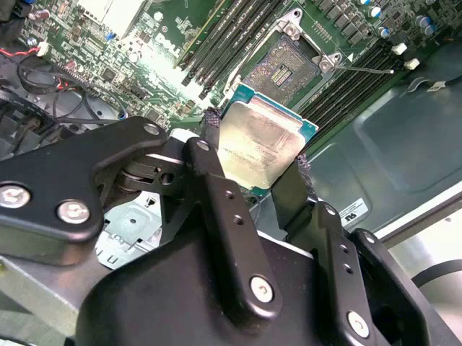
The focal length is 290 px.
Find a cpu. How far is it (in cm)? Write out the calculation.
Pixel: (259, 143)
Edges: (220, 121), (291, 162)
Size in pixels = sqrt((291 - 220)**2 + (162 - 121)**2) = 82 px
True size ~ 4.2 cm
Depth = focal length * true size / size in pixels = 290 * 4.2 / 82 = 14.9 cm
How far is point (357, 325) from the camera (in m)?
0.067
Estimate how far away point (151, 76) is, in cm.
28.8
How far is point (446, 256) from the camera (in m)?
0.314
